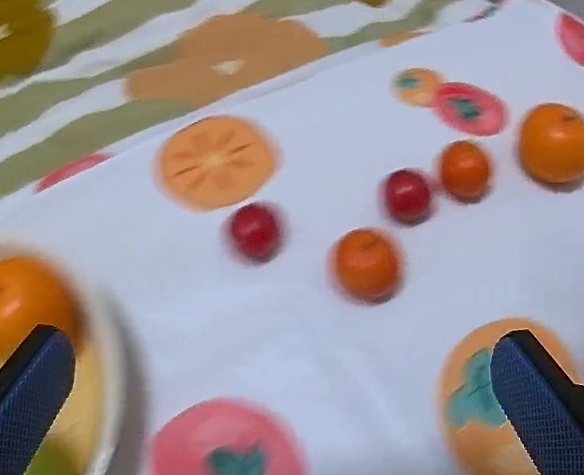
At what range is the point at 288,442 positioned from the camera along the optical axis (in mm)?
230

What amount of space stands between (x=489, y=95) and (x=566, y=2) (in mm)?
641

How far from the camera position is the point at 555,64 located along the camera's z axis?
380 millimetres

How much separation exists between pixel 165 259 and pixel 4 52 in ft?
2.207

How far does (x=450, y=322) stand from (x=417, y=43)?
261 millimetres

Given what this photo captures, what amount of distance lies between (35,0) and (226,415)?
81.4 cm

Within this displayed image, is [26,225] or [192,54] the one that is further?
[192,54]

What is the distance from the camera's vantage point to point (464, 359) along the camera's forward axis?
24.8cm

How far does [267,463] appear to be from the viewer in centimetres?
22.4

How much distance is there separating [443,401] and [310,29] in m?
0.597

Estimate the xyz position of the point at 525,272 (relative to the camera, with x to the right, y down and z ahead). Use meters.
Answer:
(0.140, 0.023, 0.274)

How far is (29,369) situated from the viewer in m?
0.089

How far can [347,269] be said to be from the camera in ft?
0.842

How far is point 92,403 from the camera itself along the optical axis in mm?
235

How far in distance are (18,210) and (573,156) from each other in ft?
1.263

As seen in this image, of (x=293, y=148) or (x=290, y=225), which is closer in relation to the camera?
(x=290, y=225)

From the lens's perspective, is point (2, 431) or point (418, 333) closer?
point (2, 431)

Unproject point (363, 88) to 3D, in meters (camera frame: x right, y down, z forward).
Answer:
(0.056, -0.115, 0.369)

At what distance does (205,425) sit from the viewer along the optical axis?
0.235 m

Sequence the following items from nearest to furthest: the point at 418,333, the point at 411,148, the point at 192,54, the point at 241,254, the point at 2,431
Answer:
the point at 2,431, the point at 418,333, the point at 241,254, the point at 411,148, the point at 192,54

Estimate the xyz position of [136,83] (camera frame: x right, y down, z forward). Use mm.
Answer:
(-219, -214, 647)

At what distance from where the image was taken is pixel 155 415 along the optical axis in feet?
0.782

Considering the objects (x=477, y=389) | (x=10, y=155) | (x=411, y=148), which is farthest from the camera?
(x=10, y=155)
